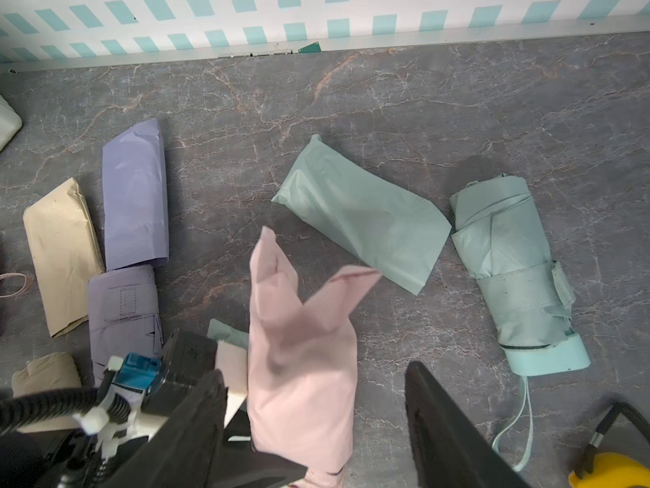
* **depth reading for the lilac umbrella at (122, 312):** 274 millimeters.
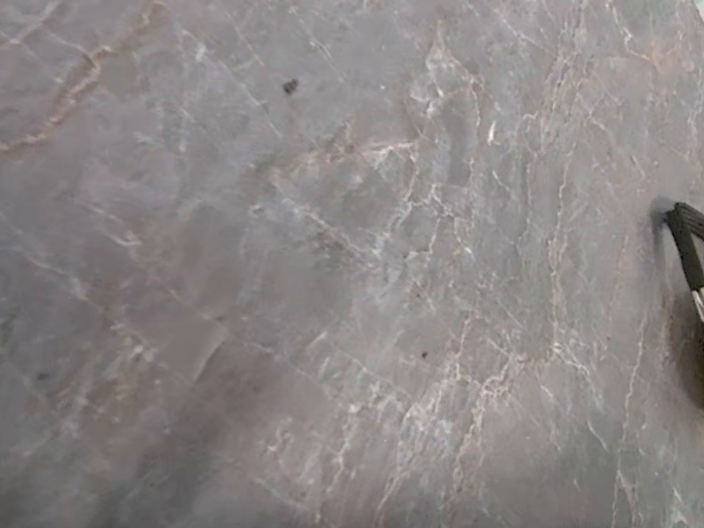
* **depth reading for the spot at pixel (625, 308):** 227 millimeters.
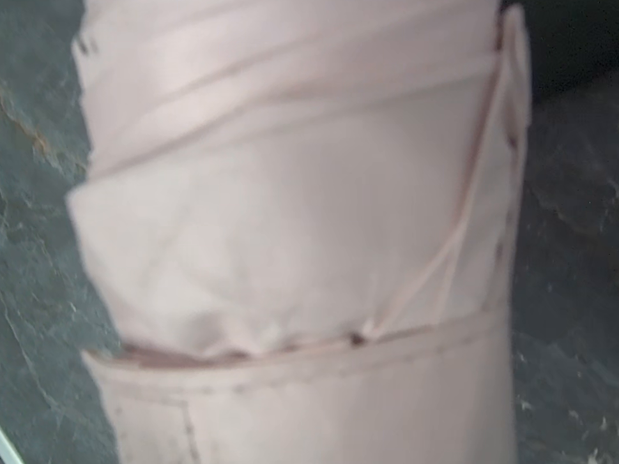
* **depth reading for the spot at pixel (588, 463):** 169 millimeters.
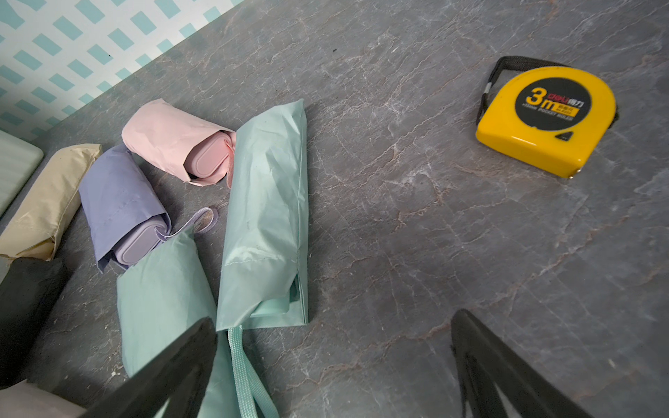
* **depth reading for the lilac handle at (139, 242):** 243 millimeters.
